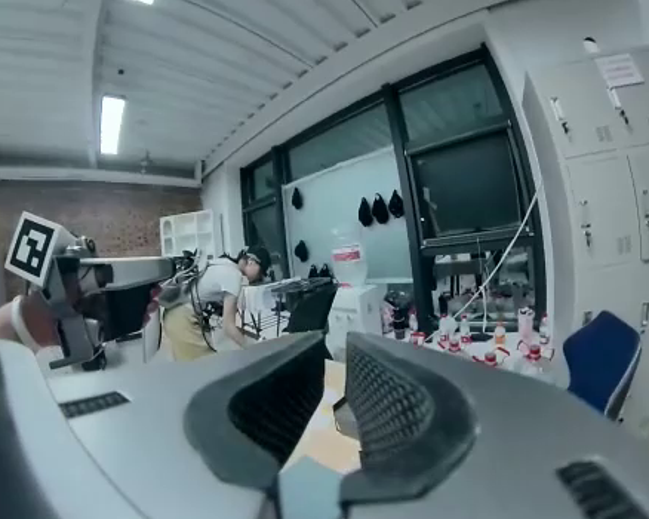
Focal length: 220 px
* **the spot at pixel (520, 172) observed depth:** 1.15 m
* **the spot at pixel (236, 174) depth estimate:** 3.47 m
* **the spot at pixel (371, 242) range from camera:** 2.13 m
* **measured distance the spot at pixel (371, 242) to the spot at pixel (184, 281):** 1.59 m
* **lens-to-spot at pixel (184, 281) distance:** 1.29 m
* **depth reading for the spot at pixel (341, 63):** 1.54 m
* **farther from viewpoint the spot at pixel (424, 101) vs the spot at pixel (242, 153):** The spot at pixel (242, 153)
